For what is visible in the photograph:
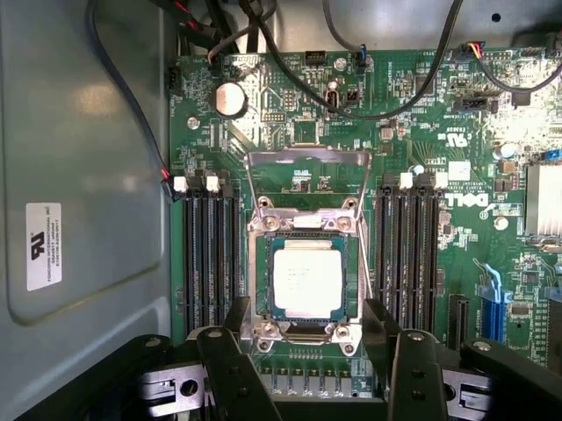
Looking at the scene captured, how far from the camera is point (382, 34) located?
228 mm

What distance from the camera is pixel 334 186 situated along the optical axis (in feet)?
0.72

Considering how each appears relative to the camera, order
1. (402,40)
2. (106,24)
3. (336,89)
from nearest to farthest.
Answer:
(106,24) < (336,89) < (402,40)

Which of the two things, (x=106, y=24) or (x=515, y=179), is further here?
(x=515, y=179)

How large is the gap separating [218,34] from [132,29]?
1.77 inches

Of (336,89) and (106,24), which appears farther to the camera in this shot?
(336,89)

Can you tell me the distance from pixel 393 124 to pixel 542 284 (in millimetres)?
137

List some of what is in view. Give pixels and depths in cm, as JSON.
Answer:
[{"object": "cpu", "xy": [308, 281], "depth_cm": 21.6}, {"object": "socket", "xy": [263, 289], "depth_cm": 22.6}]

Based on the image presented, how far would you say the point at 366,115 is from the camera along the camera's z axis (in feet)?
0.71

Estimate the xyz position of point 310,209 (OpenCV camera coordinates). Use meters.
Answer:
(0.019, -0.003, 0.223)

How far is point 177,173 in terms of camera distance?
22.8cm

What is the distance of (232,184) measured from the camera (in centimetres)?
22.5

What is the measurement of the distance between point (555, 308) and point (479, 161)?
10.3cm

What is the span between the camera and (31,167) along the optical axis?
0.380 feet

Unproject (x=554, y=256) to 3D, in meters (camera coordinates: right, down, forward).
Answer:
(0.170, 0.026, 0.213)

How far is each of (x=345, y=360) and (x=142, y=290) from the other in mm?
135

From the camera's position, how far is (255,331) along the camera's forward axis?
0.23 meters

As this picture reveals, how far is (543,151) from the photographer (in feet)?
0.69
